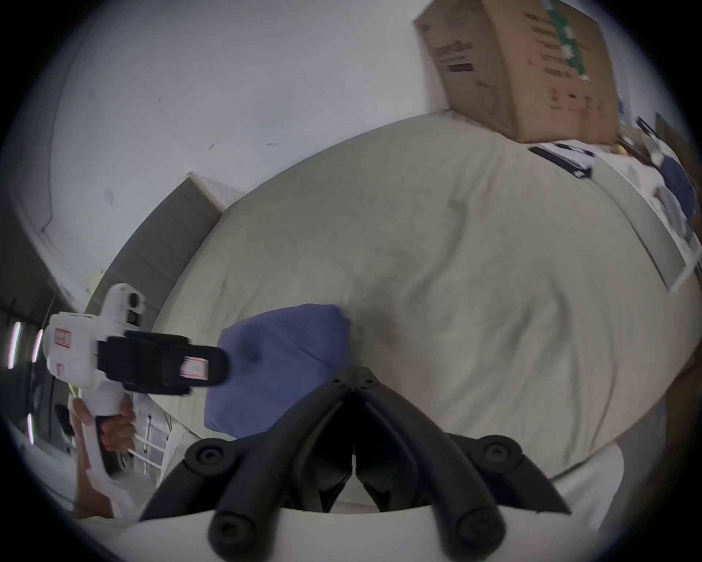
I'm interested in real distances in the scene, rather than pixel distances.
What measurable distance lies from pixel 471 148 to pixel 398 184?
0.233 m

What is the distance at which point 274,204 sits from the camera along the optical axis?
2.213ft

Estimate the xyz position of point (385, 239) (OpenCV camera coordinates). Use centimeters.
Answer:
(5.5, -6.6, 32.0)

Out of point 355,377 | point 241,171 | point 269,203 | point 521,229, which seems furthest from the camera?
point 241,171

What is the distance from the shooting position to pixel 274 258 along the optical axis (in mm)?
431

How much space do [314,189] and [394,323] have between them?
1.669 feet

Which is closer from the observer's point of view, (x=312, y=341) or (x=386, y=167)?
(x=312, y=341)

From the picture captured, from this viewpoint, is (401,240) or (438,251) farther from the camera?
(401,240)

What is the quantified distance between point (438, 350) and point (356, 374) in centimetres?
13.5

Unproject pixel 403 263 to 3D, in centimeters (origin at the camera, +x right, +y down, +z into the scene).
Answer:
(7.1, -2.4, 27.7)

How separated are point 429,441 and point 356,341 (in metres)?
0.190

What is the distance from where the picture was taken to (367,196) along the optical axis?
424 mm

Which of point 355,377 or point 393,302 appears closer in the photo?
point 355,377

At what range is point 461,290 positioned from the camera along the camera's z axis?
0.218m

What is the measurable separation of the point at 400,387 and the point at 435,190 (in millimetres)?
334

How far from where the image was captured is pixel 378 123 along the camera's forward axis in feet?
2.717

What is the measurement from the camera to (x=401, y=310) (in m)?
0.238

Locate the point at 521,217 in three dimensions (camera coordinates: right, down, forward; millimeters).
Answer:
(253, -94, 231)

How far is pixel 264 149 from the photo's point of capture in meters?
0.940

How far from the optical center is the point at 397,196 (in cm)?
37.9

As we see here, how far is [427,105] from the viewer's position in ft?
2.375

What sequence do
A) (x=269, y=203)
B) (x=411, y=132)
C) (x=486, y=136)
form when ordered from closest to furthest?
1. (x=486, y=136)
2. (x=411, y=132)
3. (x=269, y=203)

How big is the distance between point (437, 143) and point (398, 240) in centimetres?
39.7
